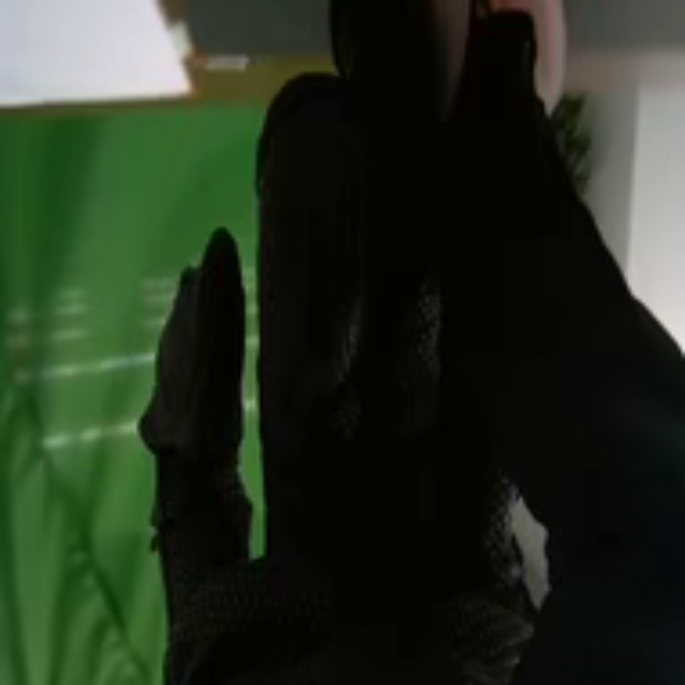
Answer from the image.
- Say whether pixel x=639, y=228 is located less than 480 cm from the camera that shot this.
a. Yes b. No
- a. Yes
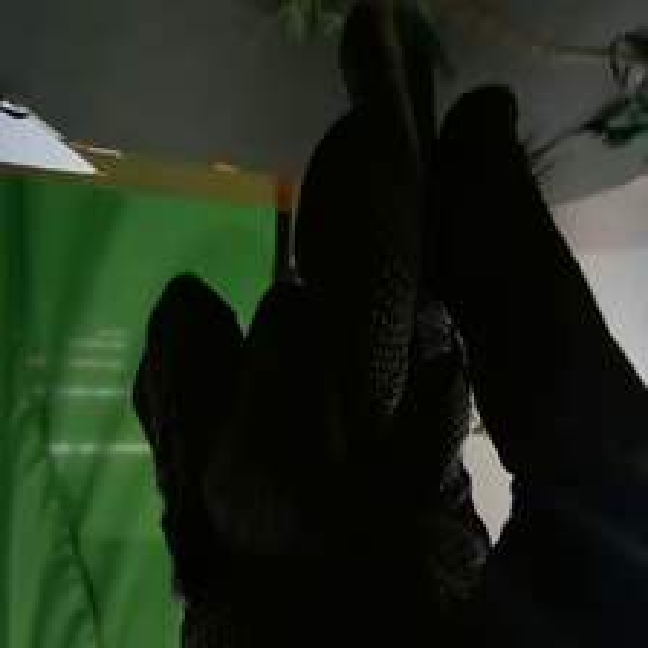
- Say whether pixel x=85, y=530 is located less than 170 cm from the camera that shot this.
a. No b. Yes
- b. Yes
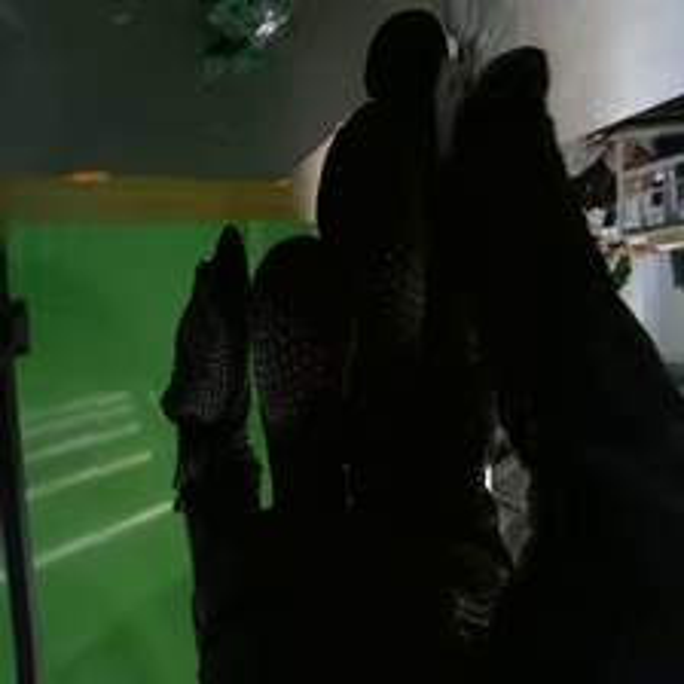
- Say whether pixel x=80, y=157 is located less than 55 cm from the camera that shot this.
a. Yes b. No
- a. Yes
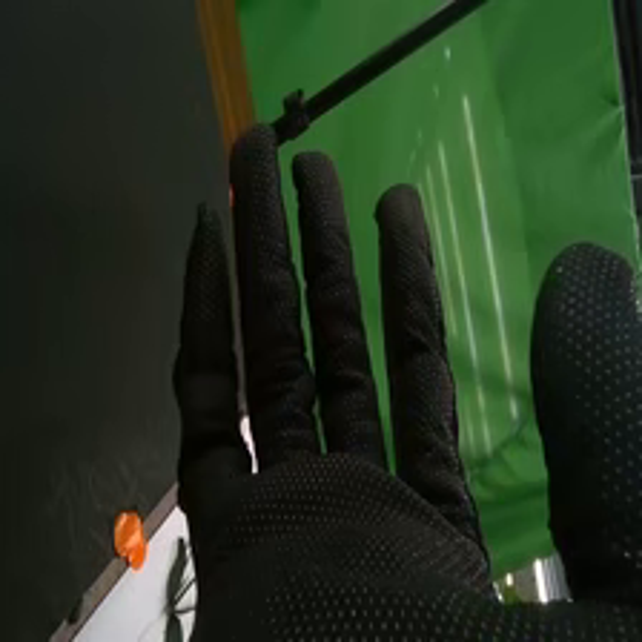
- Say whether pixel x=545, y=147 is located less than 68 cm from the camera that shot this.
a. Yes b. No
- b. No
